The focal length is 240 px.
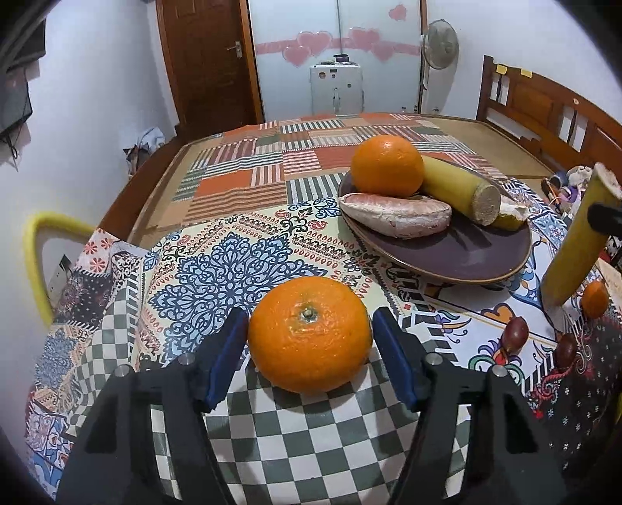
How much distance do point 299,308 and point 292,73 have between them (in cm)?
205.4

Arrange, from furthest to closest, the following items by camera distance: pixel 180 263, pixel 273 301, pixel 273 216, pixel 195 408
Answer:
pixel 273 216 > pixel 180 263 > pixel 273 301 > pixel 195 408

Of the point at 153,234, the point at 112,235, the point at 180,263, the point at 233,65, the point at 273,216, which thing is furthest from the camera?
the point at 233,65

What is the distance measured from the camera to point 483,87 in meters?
1.014

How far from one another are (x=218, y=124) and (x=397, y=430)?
2.815m

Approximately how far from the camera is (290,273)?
0.609ft

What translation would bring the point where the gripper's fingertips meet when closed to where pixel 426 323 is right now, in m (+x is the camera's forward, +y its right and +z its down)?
(0.011, 0.077, 0.014)

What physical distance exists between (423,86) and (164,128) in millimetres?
2483

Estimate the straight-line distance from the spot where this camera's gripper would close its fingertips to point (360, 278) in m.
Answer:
0.059

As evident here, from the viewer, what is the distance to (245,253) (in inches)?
8.12

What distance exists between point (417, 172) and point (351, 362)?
16.0 centimetres

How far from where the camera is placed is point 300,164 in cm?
71.2

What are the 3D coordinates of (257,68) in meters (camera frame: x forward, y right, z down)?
(1.461, -0.436, -1.455)

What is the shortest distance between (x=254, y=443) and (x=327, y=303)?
0.092m

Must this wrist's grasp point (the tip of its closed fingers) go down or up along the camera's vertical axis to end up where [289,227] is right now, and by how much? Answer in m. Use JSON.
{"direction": "up", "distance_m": 0.057}

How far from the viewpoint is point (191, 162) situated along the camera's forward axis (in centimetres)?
84.7

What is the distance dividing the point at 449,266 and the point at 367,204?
7.7 cm

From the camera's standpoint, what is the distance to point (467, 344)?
124mm

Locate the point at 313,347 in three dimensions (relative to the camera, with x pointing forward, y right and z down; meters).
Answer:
(0.095, 0.001, 0.041)

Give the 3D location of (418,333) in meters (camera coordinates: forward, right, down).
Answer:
(0.138, 0.069, 0.054)

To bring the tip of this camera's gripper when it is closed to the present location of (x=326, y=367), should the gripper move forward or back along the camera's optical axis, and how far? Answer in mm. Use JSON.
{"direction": "back", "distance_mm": 37}

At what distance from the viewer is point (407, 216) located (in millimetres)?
167

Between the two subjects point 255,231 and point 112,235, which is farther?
point 112,235

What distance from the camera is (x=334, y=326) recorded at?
0.330ft

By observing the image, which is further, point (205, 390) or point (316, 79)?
point (316, 79)

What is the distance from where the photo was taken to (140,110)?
1.394 metres

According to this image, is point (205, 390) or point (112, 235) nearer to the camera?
point (205, 390)
